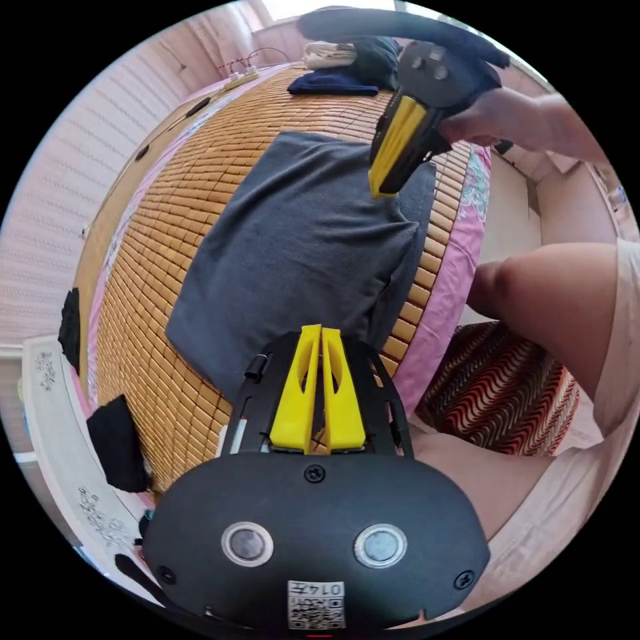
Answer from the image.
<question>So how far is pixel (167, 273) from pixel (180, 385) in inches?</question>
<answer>9.5</answer>
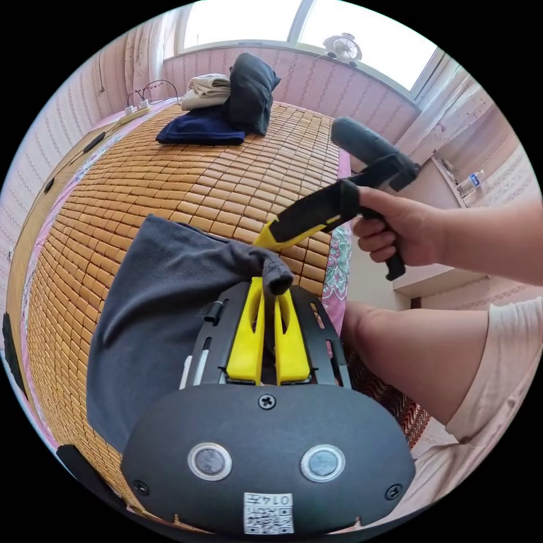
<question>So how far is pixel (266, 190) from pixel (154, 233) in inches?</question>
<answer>9.2</answer>
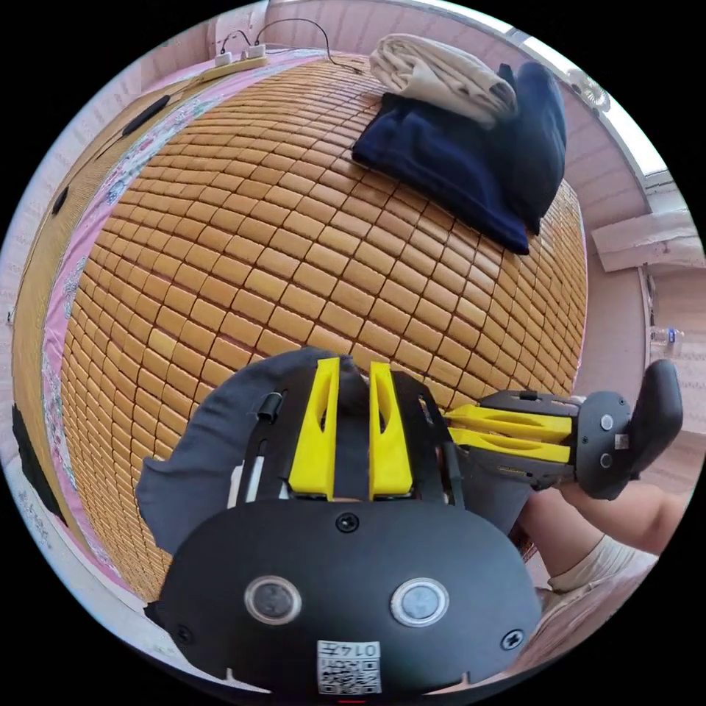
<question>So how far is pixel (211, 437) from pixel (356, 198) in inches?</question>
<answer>10.9</answer>
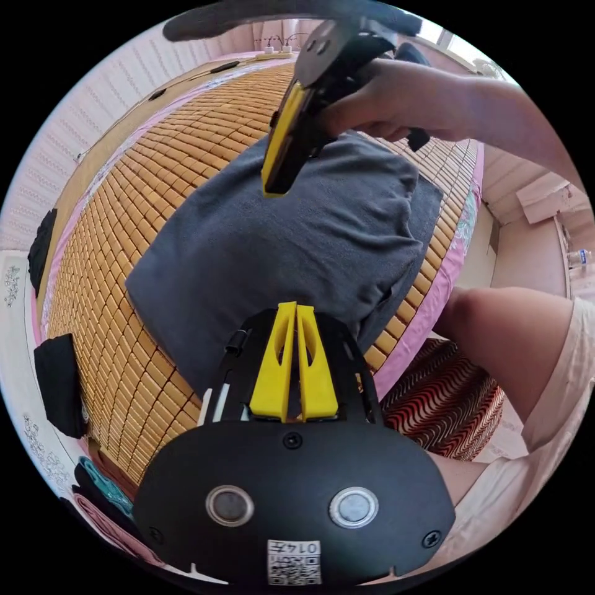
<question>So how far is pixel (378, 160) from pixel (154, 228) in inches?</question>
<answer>15.9</answer>
